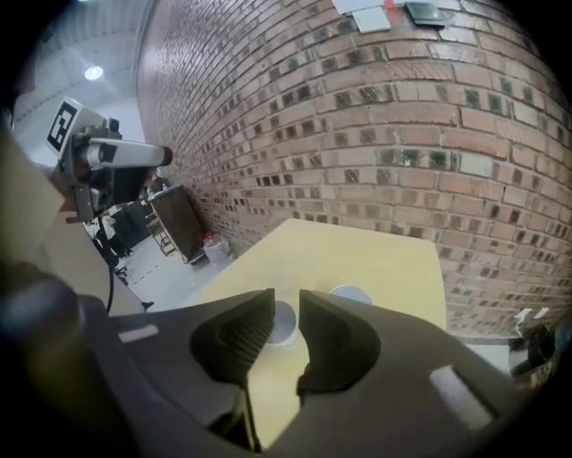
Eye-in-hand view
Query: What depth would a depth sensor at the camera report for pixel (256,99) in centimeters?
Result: 43.5 cm
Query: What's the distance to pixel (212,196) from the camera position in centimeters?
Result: 114.5 cm
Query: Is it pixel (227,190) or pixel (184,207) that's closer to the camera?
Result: pixel (227,190)
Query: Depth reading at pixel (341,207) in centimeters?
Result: 48.2 cm
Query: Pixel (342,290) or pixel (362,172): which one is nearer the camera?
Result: pixel (342,290)
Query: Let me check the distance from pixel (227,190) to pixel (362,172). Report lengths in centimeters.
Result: 85.7 cm
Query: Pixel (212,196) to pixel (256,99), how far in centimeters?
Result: 93.8 cm
